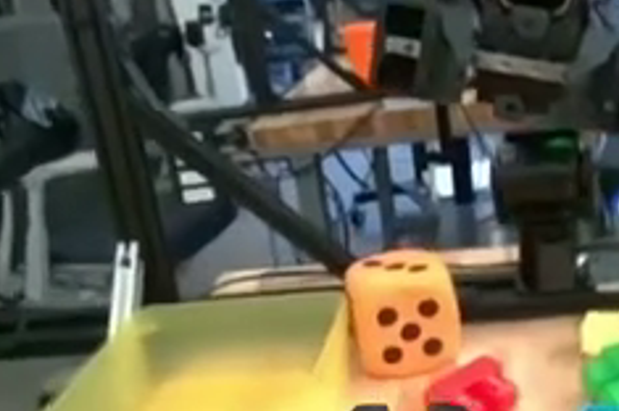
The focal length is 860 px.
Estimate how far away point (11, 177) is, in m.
1.022
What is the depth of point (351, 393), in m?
0.671
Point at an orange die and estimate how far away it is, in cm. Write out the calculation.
Location: (401, 317)
Endpoints: (392, 251), (414, 375)
Span in the image = sqrt((414 - 392)^2 + (375 - 251)^2) = 126 px
Actual span ≈ 10.2 cm
Depth = focal length * actual span / span in the image = 860 * 10.2 / 126 = 69.6 cm
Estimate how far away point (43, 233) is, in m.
2.020
